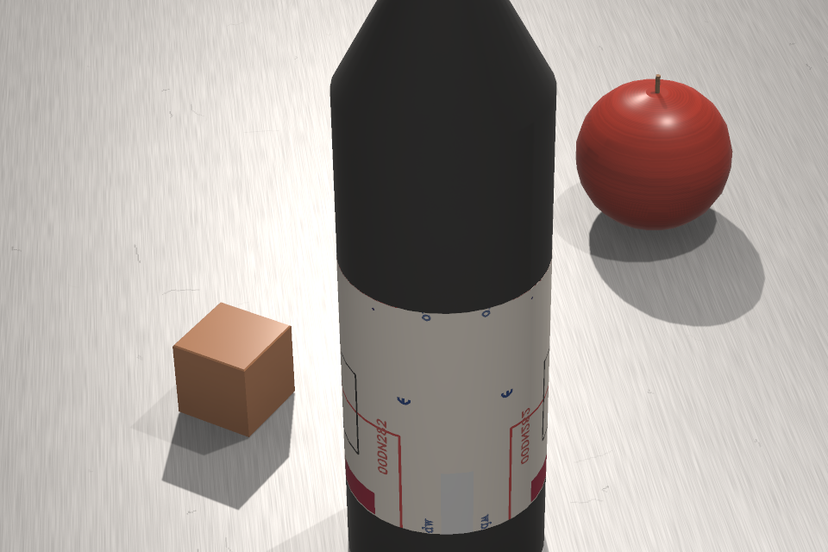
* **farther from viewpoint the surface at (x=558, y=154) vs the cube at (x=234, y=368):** the surface at (x=558, y=154)
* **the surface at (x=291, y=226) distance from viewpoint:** 118 centimeters
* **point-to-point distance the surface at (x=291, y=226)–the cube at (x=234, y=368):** 18 centimeters
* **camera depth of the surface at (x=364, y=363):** 89 centimeters
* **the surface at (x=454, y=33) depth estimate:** 80 centimeters
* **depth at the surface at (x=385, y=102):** 81 centimeters
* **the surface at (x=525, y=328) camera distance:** 88 centimeters
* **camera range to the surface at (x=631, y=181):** 113 centimeters
